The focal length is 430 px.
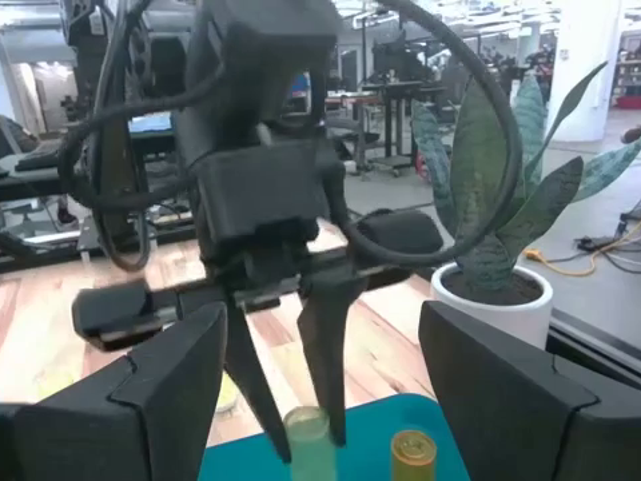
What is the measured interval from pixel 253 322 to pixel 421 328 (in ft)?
1.257

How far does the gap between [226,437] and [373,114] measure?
439.0cm

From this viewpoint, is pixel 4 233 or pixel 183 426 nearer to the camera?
pixel 183 426

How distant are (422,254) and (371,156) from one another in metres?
4.465

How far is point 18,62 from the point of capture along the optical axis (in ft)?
11.979

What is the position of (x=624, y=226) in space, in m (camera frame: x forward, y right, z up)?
(3.225, 2.134, 0.099)

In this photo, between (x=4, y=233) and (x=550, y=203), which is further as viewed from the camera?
(x=4, y=233)

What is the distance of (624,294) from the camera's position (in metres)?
2.416

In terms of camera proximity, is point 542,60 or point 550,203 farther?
point 542,60

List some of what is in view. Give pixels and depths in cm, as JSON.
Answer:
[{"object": "table", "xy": [2, 337], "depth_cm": 45.2}]

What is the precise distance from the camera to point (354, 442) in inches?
10.34

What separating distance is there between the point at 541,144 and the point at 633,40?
4934 mm

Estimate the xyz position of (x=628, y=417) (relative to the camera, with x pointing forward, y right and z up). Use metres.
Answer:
(0.054, 0.036, -0.021)

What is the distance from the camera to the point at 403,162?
179.16 inches

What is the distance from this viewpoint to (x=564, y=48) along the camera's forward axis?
3901 mm

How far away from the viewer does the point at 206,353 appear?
0.084 metres

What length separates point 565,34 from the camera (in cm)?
386.8

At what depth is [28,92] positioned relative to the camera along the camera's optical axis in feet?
11.959
